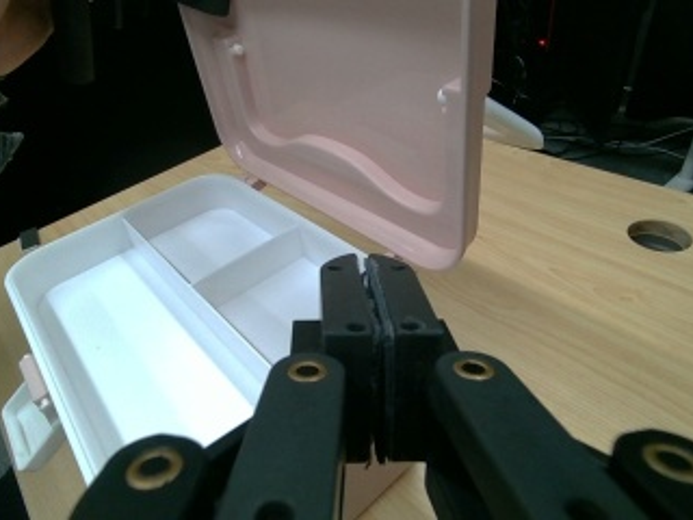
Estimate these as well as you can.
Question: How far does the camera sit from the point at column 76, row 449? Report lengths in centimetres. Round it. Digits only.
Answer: 17

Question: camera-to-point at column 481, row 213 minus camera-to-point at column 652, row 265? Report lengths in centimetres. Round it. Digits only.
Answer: 9

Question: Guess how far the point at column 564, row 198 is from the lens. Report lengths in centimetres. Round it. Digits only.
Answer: 50

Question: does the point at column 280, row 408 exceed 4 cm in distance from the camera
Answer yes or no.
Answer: yes

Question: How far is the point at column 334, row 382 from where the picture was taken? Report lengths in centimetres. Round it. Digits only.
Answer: 7

